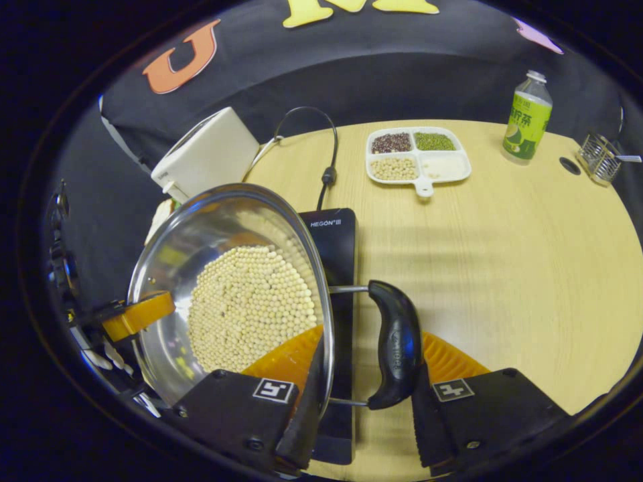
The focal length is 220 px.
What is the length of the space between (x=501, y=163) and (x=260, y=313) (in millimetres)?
424

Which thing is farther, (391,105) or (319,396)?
(391,105)

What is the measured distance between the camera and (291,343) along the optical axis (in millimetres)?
117

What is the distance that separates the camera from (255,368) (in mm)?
85

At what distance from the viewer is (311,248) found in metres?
0.125

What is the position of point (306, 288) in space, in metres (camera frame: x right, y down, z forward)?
(-0.014, 0.048, 0.190)

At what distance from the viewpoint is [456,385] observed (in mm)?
53

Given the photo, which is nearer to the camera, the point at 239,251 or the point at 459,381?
the point at 459,381

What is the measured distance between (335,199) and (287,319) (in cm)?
20.1

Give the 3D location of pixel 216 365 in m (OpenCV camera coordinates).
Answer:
(-0.124, 0.150, 0.179)

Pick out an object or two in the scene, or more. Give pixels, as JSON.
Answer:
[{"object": "bottle", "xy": [526, 115]}, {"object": "wire holder", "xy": [599, 158]}]

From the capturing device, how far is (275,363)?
0.092m

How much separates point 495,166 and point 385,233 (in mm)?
236

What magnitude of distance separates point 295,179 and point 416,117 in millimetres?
404

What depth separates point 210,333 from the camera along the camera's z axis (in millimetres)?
203

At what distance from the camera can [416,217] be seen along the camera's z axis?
247 millimetres

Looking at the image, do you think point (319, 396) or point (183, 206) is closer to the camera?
point (319, 396)

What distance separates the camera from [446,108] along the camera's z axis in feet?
1.310
